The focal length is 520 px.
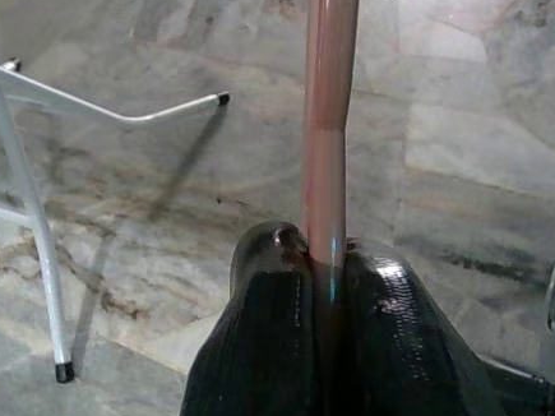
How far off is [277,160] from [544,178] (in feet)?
1.580

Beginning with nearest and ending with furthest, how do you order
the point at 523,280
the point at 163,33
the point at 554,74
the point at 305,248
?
the point at 305,248 → the point at 523,280 → the point at 554,74 → the point at 163,33

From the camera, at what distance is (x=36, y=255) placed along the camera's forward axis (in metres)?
0.989

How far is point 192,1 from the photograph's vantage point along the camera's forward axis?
1.303m

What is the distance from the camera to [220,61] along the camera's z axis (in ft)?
3.860

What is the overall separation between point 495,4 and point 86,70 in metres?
0.941

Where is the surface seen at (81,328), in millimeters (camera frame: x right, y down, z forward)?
(-338, 208, 898)

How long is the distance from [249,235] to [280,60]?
43.72 inches

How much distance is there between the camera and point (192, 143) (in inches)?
42.04

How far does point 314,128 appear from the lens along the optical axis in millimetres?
85

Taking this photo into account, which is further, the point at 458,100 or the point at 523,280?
the point at 458,100

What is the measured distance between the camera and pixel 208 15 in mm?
1264

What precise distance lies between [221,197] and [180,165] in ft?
0.397

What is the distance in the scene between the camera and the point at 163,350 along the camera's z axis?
85.4 cm

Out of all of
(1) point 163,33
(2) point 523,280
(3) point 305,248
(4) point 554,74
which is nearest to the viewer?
(3) point 305,248

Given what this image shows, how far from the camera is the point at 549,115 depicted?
3.184 feet

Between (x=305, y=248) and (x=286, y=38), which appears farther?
(x=286, y=38)

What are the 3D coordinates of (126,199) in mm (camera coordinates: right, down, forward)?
(-293, -16, 1022)

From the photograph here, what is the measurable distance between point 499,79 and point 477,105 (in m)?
0.080

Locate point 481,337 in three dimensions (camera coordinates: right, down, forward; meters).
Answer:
(0.314, 0.199, 0.789)

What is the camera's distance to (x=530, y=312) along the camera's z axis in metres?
0.798

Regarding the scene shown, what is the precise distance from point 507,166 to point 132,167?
0.719 metres

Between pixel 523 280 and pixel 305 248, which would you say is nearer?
pixel 305 248
